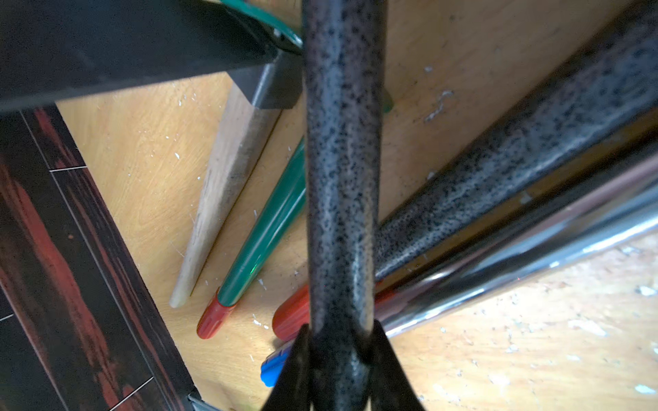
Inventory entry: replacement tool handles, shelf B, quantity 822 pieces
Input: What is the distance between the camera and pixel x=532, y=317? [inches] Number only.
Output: 4.0
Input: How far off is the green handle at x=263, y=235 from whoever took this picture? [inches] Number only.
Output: 6.3
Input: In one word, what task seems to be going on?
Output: Grasping
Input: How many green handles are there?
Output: Just one
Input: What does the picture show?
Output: A close view of several long handles, some speckled dark grey, one green with a red end and one plain wood, over a light wooden surface beside a dark streaked floor.
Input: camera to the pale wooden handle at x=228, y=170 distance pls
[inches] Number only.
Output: 6.3
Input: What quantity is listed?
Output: 822 pieces
